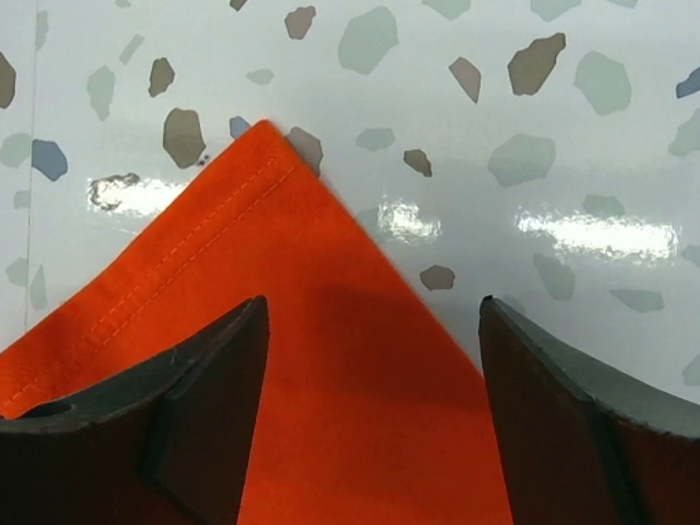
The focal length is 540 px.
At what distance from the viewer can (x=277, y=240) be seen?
0.17 meters

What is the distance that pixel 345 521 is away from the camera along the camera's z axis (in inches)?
6.90

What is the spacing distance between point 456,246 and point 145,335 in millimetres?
105

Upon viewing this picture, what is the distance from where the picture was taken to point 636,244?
0.15 meters

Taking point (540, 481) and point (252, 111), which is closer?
point (540, 481)

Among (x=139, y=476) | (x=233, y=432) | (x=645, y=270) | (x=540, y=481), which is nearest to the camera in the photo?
(x=139, y=476)

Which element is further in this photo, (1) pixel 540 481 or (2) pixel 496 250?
(2) pixel 496 250

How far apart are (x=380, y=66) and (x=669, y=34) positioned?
0.08 metres

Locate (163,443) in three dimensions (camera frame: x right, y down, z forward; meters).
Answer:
(-0.027, 0.026, 0.080)

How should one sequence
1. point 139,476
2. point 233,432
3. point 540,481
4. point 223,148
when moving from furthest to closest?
1. point 223,148
2. point 233,432
3. point 540,481
4. point 139,476

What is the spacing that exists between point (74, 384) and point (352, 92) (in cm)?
13.1

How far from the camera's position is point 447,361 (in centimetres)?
16.4

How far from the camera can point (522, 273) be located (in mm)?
158

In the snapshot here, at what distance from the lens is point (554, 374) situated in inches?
3.54

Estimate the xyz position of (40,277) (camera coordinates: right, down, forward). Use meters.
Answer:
(-0.106, 0.005, 0.189)

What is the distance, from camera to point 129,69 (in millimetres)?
176

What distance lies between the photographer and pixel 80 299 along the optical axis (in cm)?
18.1

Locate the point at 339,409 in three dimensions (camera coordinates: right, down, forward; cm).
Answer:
(-0.3, 4.6, 17.2)

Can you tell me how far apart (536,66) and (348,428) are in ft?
0.41

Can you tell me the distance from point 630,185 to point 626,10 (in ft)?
0.16

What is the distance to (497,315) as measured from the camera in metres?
0.13

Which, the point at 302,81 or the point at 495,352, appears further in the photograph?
the point at 302,81

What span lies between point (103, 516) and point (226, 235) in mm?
113
